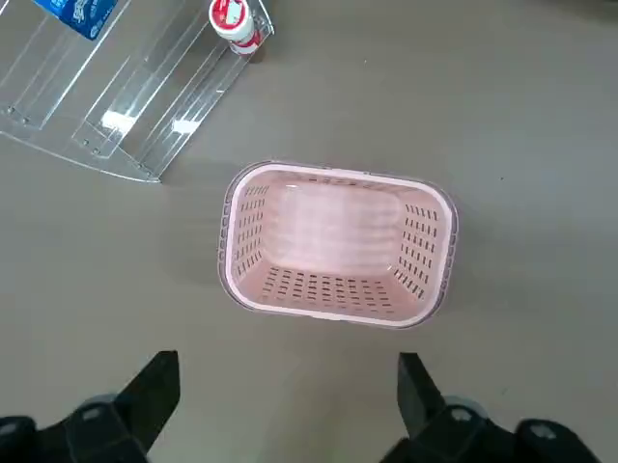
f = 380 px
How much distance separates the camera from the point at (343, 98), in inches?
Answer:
24.4in
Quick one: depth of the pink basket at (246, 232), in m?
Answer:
0.544m
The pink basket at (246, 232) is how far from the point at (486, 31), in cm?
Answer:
50.1cm
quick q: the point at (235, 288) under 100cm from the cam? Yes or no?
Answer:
yes
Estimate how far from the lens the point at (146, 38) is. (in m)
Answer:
0.601m
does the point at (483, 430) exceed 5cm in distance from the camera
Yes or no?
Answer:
yes
